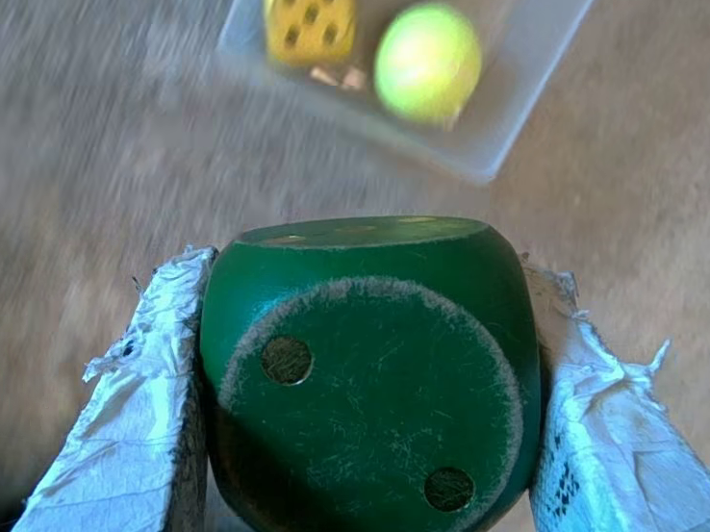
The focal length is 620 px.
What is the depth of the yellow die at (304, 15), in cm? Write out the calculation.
Actual size ≈ 5.1 cm
Edges: (265, 17), (354, 14)
Apparent size = √((354 - 265)² + (17 - 14)²) = 89 px
Distance = focal length × actual size / apparent size = 620 × 5.1 / 89 = 35.5 cm
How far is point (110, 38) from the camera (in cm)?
39.3
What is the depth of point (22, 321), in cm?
47.2
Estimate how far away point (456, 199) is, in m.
0.46
